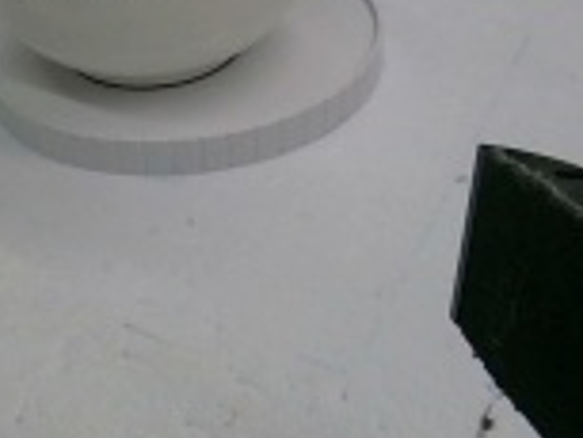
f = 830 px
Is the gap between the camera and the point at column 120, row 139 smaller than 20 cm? no
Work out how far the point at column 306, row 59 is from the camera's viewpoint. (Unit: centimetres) roughly 33.6 cm
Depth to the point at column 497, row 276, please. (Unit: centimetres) roughly 11.0 cm
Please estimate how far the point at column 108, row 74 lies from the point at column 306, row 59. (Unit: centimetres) roughly 8.1 cm
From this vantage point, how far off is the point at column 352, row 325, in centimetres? roughly 24.6 cm
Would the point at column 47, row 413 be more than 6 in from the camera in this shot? yes
